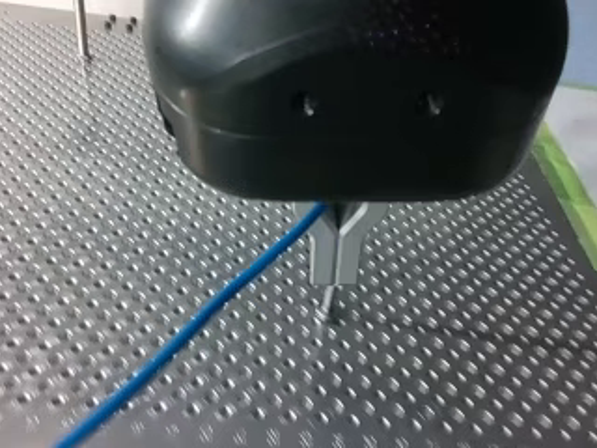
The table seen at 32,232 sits 45.2 cm from the camera.
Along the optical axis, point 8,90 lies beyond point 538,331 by 18.3 cm.
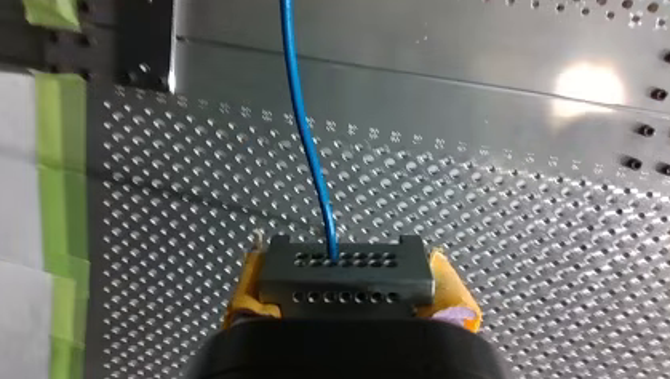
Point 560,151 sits 42.4 cm from the camera.
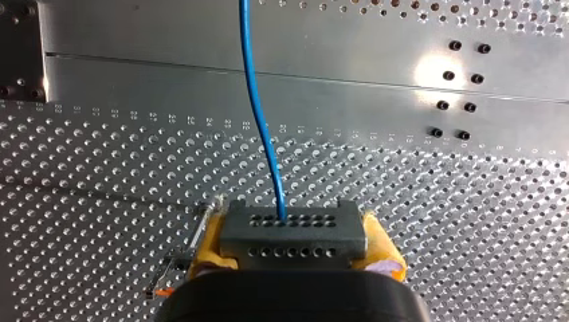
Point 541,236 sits 48.5 cm from the camera.
